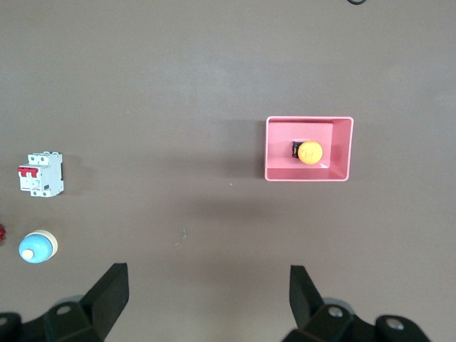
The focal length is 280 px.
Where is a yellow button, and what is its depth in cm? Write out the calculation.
Location: (311, 151)
Opposite edges: (298, 152), (322, 152)
Span in the image = 322 - 298 = 24 px
Actual span ≈ 4.0 cm
Depth = focal length × actual span / span in the image = 280 × 4.0 / 24 = 46.7 cm
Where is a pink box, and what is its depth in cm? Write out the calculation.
Location: (331, 131)
Opposite edges: (266, 148), (350, 149)
Span in the image = √((350 - 266)² + (149 - 148)²) = 84 px
Actual span ≈ 14.9 cm
Depth = focal length × actual span / span in the image = 280 × 14.9 / 84 = 49.7 cm
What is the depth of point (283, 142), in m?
0.529
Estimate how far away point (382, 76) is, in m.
0.507
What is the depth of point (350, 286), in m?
0.591
